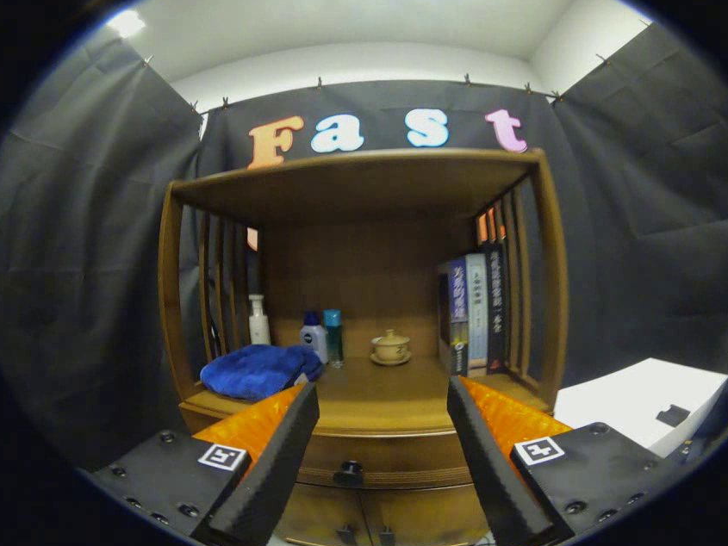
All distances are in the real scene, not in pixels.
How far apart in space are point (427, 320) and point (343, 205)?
0.372 m

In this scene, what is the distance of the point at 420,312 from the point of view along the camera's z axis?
676 millimetres

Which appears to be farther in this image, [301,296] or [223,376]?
[301,296]

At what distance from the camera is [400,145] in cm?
111.4

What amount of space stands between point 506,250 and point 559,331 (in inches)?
8.84

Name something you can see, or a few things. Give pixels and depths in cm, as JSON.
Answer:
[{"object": "countertop", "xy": [376, 402], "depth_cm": 39.8}, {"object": "small dark knob", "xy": [348, 472], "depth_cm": 27.7}, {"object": "blue cloth", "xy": [259, 370], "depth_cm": 41.4}, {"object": "lidded teacup", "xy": [390, 347], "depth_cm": 58.3}, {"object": "white pump bottle", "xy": [258, 320], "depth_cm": 60.7}]

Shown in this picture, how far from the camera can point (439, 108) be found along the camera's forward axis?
1.106 metres

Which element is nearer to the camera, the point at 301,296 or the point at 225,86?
the point at 301,296

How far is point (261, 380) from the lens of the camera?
1.251 feet

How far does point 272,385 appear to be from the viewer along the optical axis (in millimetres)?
374

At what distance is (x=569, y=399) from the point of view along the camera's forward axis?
0.467 meters

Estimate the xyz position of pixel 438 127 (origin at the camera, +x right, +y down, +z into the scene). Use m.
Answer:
(0.326, -0.763, 1.099)

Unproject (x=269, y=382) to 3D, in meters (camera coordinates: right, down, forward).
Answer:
(-0.144, 0.187, 0.376)

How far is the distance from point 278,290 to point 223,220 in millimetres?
269

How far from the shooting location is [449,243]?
0.676 m

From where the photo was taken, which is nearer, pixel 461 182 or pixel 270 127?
pixel 461 182

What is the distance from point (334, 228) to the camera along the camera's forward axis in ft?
2.353

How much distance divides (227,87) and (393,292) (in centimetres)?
191.8
